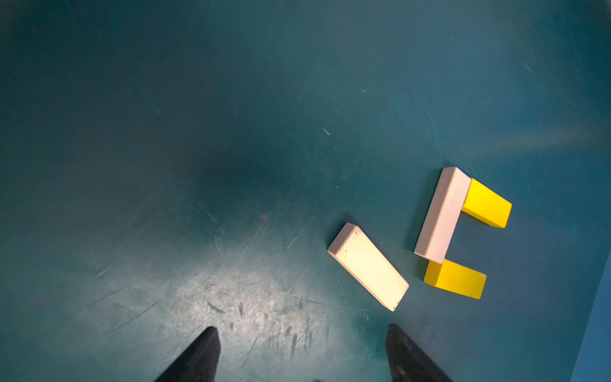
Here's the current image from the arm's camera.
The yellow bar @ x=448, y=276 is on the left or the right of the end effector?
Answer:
The yellow bar @ x=448, y=276? right.
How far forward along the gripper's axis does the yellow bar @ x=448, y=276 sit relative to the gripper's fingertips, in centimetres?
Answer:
It's 9.8 centimetres.
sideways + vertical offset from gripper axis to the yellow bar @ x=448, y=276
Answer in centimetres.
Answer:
Go 15.0 centimetres to the right and 8.3 centimetres down.
